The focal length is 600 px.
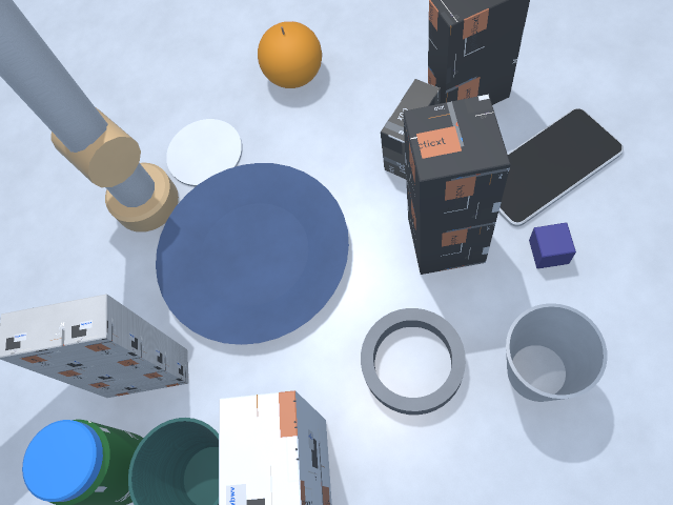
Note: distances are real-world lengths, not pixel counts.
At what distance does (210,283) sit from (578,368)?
0.384 m

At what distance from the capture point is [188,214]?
0.690 m

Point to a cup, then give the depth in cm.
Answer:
(554, 352), 58.5 cm

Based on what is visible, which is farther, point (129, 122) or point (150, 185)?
point (129, 122)

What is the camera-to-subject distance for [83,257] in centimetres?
70.1

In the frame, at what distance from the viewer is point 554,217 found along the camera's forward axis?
2.115ft

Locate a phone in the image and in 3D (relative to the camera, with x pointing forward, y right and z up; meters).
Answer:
(555,164), at (0.660, 0.241, 0.096)

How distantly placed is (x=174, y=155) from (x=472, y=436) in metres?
0.471

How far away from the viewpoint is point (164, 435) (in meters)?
0.531

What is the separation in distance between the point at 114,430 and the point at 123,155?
0.263 meters

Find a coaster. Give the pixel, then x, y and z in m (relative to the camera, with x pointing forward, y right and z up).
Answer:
(203,150), at (0.734, -0.163, 0.124)

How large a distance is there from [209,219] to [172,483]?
28.5 cm

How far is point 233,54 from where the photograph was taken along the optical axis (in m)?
0.794

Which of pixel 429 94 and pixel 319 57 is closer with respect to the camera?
pixel 429 94

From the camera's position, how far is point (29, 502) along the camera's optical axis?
1.962 ft

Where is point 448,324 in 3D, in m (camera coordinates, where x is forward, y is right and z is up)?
(0.589, 0.110, -0.071)

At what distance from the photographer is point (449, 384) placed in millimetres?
566

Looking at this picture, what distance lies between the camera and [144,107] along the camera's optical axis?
0.778 meters

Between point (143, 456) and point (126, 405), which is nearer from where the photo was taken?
point (143, 456)

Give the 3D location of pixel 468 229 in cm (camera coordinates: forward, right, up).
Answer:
(55.1, 12.1, 2.1)
